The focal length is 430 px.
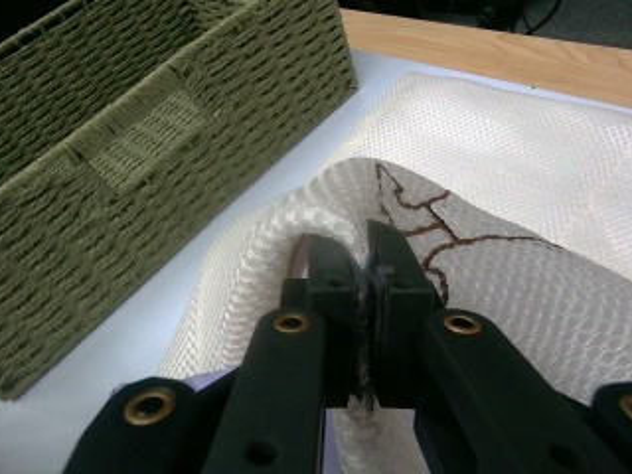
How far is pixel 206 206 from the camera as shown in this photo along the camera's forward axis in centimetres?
34.0

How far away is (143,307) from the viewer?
0.314 meters

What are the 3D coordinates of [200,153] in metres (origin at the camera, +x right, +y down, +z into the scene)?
(-0.086, -0.062, 0.316)

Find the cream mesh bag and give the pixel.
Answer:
(583,208)

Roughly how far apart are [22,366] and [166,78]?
21.8cm

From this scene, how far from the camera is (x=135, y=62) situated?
1.626 feet

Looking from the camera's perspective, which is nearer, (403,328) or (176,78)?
(403,328)

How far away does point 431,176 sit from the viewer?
12.13 inches

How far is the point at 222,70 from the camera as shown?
11.81 inches

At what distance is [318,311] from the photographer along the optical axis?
82mm

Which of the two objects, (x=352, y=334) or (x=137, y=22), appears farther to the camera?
(x=137, y=22)

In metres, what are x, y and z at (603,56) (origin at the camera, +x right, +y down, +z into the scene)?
(0.246, -0.155, 0.369)

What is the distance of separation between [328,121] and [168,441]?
0.362 m

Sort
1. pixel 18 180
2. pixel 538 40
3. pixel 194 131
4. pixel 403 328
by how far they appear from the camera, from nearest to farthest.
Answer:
pixel 403 328
pixel 18 180
pixel 194 131
pixel 538 40

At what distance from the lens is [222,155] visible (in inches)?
12.96

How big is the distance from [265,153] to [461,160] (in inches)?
6.12

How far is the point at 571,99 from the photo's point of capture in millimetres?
321
